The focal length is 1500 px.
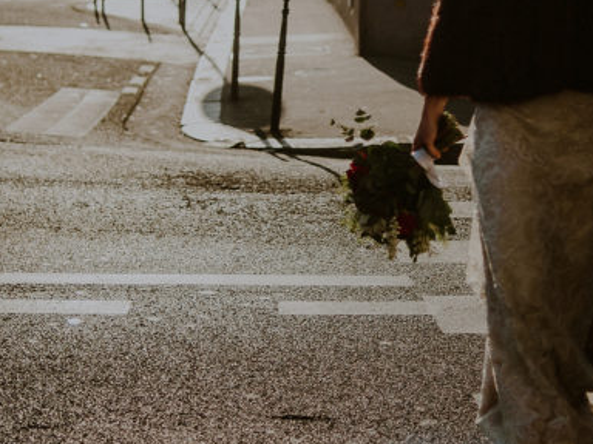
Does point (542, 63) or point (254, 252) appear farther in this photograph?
point (254, 252)

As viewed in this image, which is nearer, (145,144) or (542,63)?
(542,63)

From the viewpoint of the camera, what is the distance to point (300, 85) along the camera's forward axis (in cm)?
1420

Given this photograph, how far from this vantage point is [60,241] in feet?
23.6

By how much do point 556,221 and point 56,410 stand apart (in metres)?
1.82

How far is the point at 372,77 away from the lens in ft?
48.2

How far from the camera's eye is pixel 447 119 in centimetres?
404

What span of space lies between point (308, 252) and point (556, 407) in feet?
11.3

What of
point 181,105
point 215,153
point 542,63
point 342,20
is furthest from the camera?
point 342,20

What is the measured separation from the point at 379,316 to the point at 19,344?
53.5 inches

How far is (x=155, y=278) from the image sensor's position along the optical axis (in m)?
6.43

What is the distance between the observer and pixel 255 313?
5832mm

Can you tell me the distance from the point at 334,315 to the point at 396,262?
0.99 m

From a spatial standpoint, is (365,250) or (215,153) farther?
(215,153)

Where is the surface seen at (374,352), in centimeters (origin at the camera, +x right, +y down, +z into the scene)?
(27, 46, 529)

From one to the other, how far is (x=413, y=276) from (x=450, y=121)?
249 centimetres

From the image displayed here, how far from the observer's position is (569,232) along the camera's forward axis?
3610mm

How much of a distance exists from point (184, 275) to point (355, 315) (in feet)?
3.28

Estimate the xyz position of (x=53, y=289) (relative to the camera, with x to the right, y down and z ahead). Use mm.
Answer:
(-1000, 275, 6221)

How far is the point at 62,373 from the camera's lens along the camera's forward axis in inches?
198

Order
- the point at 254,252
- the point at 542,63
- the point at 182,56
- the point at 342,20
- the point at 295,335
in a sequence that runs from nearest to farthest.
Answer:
the point at 542,63
the point at 295,335
the point at 254,252
the point at 182,56
the point at 342,20

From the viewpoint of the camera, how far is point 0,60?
1597cm

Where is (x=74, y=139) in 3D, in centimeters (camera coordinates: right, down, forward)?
(-157, -59, 1066)
